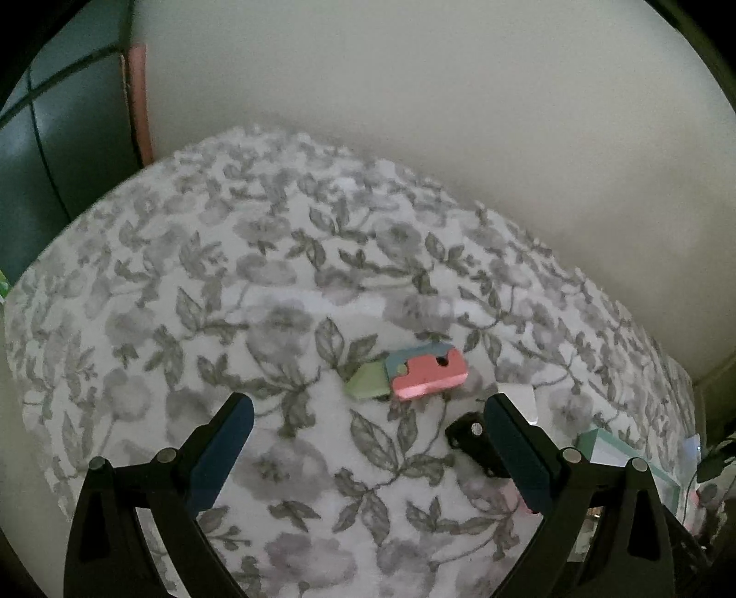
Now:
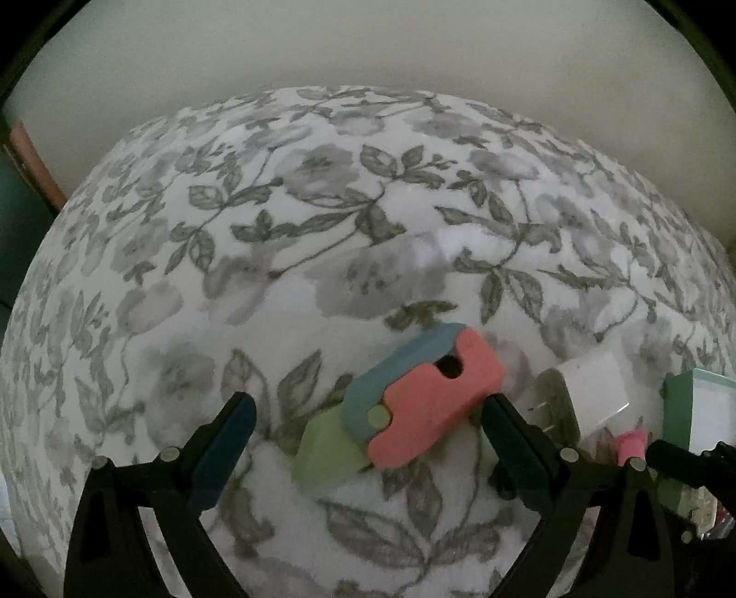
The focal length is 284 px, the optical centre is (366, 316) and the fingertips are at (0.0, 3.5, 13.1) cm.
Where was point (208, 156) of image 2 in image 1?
[325, 191]
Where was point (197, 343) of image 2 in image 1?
[305, 305]
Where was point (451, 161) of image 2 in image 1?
[477, 262]
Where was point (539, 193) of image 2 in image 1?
[525, 297]
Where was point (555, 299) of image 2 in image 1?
[508, 355]
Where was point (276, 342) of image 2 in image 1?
[354, 322]
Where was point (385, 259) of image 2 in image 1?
[424, 303]
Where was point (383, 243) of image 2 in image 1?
[424, 295]
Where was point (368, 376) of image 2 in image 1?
[401, 352]
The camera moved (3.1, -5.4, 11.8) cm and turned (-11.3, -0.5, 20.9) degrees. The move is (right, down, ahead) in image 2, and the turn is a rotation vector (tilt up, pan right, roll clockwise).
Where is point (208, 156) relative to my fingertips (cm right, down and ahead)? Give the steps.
In image 1: (325, 191)
Lens distortion: too large to triangulate
Depth ≈ 22.1 cm
Right of the camera ≈ -16.1 cm
Down from the camera ≈ -16.2 cm
Offset = (right, down, depth) - fingertips = (-16.1, -16.2, 22.1) - (0.0, 3.5, 13.1) = (-16.1, -19.7, 9.0) cm
Between the fingers? no
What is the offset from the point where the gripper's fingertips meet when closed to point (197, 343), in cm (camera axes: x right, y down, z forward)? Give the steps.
In image 1: (305, 305)
Lens distortion: too large to triangulate
Depth ≈ 13.8 cm
Right of the camera ≈ -9.5 cm
Down from the camera ≈ 1.5 cm
Offset = (right, down, depth) - fingertips = (-9.5, 1.5, 13.8) - (0.0, 3.5, 13.1) = (-9.5, -2.0, 0.7) cm
Between the fingers? no
